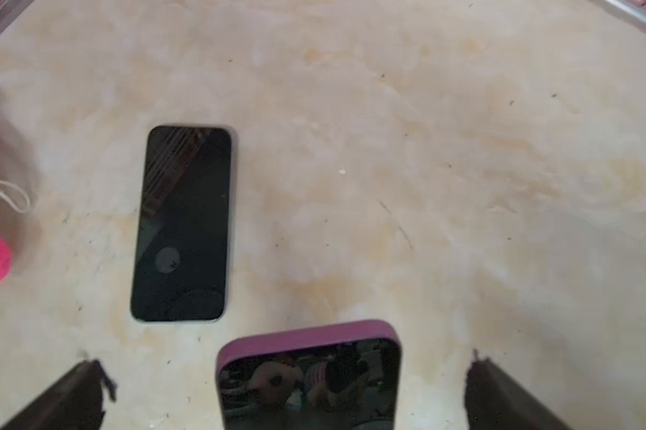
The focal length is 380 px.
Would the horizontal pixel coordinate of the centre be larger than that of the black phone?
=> yes
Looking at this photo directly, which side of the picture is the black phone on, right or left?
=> left
